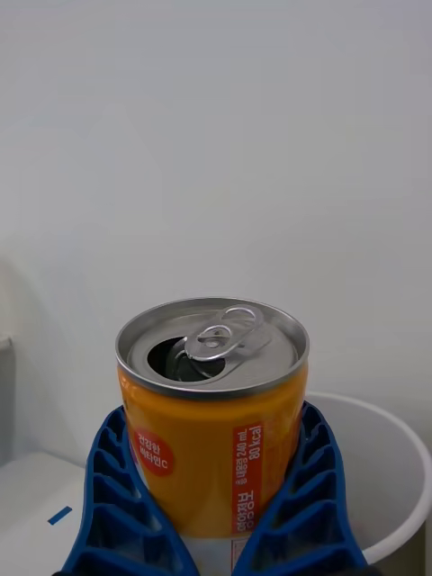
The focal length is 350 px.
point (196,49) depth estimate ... 37.9 centimeters
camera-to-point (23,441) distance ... 81.5 centimeters
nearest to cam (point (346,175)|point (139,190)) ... point (346,175)
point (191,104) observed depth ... 39.4 centimeters
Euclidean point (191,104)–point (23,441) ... 81.9 centimeters
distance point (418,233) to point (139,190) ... 32.7 centimeters
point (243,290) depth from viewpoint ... 39.7 centimeters
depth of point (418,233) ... 28.9 centimeters
